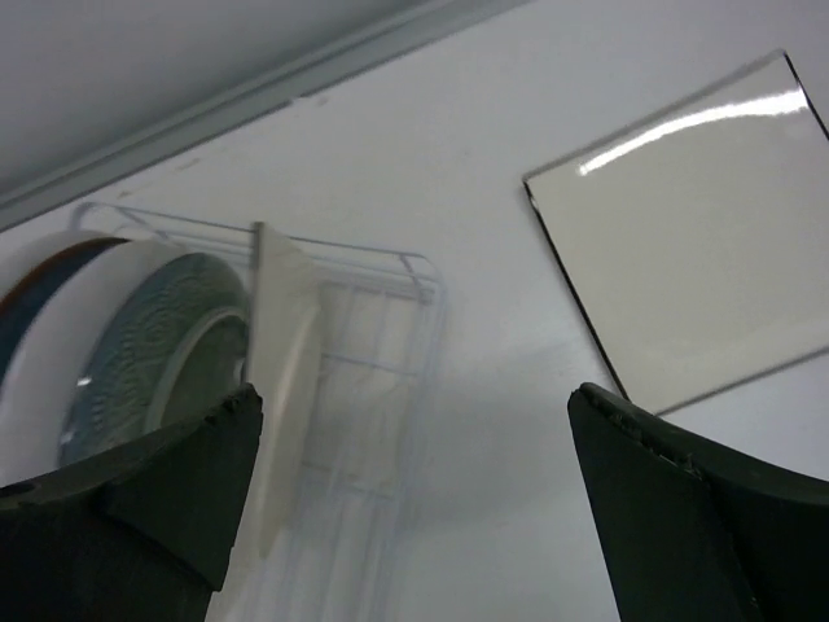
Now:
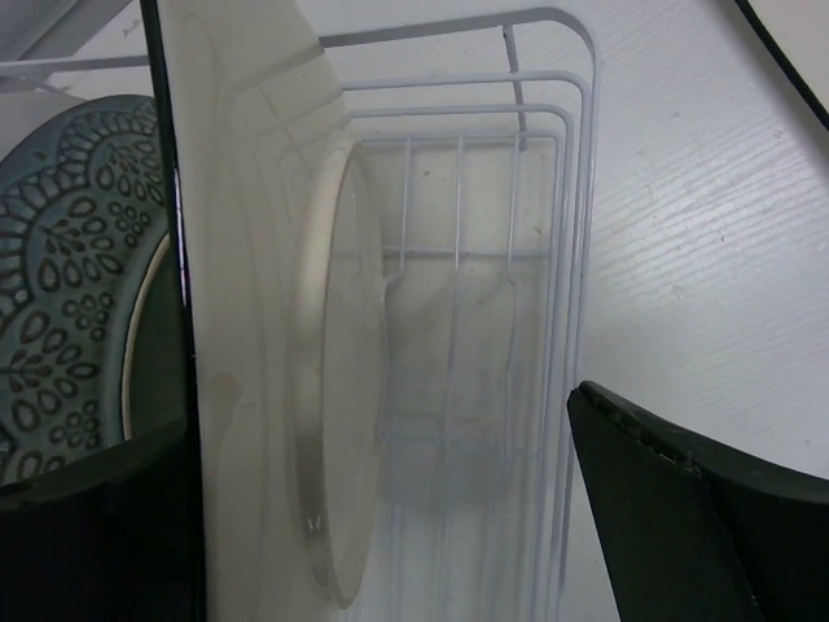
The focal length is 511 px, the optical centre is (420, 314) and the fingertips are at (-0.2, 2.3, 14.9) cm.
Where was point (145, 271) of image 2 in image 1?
[182, 353]
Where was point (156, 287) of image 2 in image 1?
[185, 362]
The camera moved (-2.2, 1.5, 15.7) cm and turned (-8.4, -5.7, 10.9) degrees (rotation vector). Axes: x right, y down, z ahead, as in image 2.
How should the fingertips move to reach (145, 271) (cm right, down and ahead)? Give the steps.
In image 1: (182, 353)
Lens distortion: small
With the camera's turn undone = (182, 353) rotated by (8.4, 5.7, -10.9) degrees = (246, 316)
Parallax in x = 246 - 145 = 101 px
Pixels from centre = 246 - 420 = -174 px
Depth = (focal length × move right - pixels from centre × move ahead) / parallax = (511 × (-2.2) - (-174) × 15.7) / 101 = (-1124.2 - (-2731.8)) / 101 = 1607.6 / 101 = 15.9 cm
Right of the camera = (x - centre x) × depth / focal length = (145 - 420) × 15.9 / 511 = -8.6 cm
Down from the camera = (y - centre y) × depth / focal length = (271 - 314) × 15.9 / 511 = -1.3 cm
From the fingertips = (right, down, depth) - fingertips = (-8.6, -1.3, 15.9) - (-0.2, 2.3, 14.9) = (-8.4, -3.6, 1.0) cm
Between the fingers? no
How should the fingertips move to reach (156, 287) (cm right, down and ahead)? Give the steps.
In image 1: (185, 362)
Lens distortion: small
With the camera's turn undone = (185, 362) rotated by (8.4, 5.7, -10.9) degrees = (251, 324)
Parallax in x = 251 - 156 = 95 px
Pixels from centre = 251 - 420 = -169 px
Depth = (focal length × move right - pixels from centre × move ahead) / parallax = (511 × (-2.2) - (-169) × 15.7) / 95 = (-1124.2 - (-2653.3)) / 95 = 1529.1 / 95 = 16.1 cm
Right of the camera = (x - centre x) × depth / focal length = (156 - 420) × 16.1 / 511 = -8.3 cm
Down from the camera = (y - centre y) × depth / focal length = (287 - 314) × 16.1 / 511 = -0.9 cm
From the fingertips = (right, down, depth) - fingertips = (-8.3, -0.9, 16.1) - (-0.2, 2.3, 14.9) = (-8.1, -3.2, 1.2) cm
Between the fingers? no
